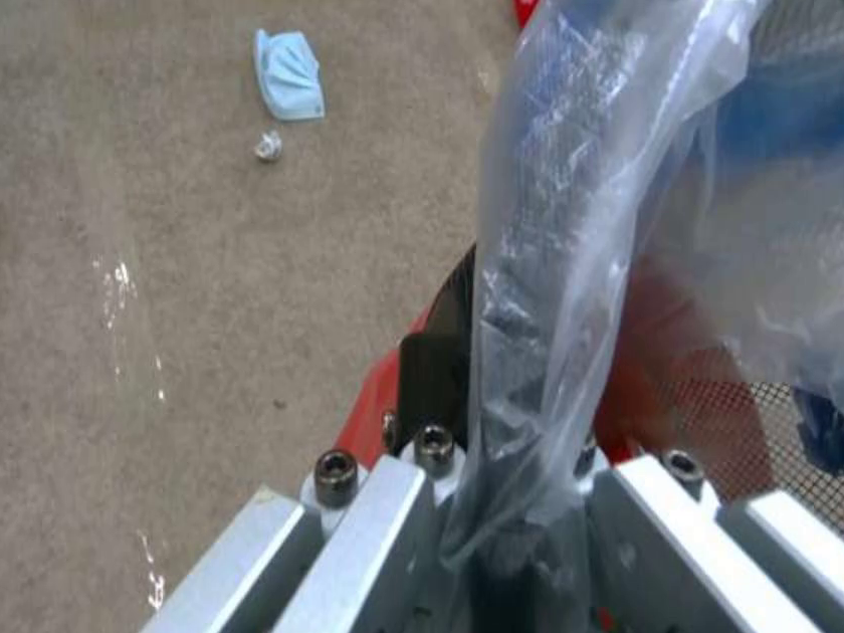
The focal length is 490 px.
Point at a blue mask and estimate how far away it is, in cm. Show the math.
Pixel: (285, 65)
Edge pixels: (257, 78), (318, 69)
Size in pixels = √((318 - 257)² + (78 - 69)²) = 62 px
True size ≈ 8.0 cm
Depth = focal length × true size / size in pixels = 490 × 8.0 / 62 = 63.2 cm
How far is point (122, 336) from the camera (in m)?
0.477
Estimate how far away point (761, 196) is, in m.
0.147
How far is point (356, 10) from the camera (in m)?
0.761
